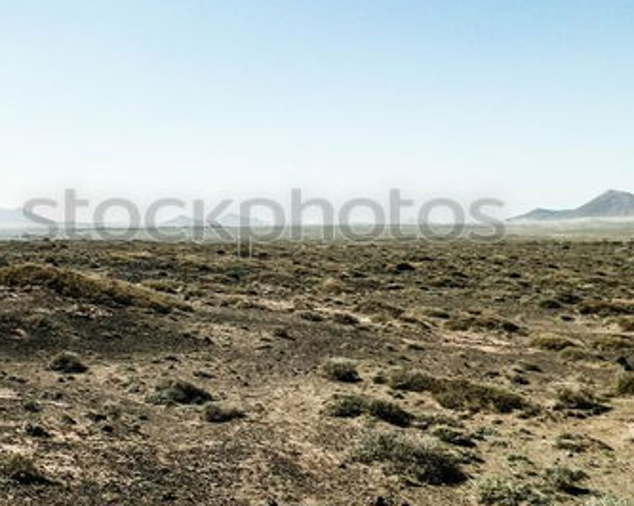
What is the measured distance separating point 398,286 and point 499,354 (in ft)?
70.0

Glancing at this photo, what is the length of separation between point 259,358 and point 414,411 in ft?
23.4

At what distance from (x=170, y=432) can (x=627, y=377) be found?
1608 centimetres

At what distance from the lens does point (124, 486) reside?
12379mm

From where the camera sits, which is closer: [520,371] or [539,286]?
[520,371]

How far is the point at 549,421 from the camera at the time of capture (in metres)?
19.6

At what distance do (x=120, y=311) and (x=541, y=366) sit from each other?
17.9 m

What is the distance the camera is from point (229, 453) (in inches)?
582

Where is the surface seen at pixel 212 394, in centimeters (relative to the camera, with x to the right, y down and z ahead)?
(-333, 443, 1956)

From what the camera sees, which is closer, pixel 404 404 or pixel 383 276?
pixel 404 404

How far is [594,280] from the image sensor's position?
55553 millimetres

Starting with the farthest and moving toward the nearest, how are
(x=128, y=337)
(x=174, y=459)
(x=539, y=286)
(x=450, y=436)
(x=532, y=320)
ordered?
(x=539, y=286) → (x=532, y=320) → (x=128, y=337) → (x=450, y=436) → (x=174, y=459)

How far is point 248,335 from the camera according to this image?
27.8 metres

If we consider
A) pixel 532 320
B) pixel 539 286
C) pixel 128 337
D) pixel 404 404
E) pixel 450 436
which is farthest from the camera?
pixel 539 286

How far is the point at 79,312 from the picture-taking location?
26.4m

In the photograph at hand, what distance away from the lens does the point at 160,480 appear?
12.9 meters

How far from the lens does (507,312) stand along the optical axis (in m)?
39.6

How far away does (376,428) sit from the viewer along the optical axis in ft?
56.8

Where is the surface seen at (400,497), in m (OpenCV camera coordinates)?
(1.59, 4.93, 13.37)

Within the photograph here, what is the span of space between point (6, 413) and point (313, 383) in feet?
33.0

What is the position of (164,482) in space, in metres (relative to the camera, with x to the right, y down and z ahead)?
(-3.16, 4.71, 12.81)

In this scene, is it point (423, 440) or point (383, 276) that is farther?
point (383, 276)

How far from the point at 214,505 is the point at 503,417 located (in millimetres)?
10543
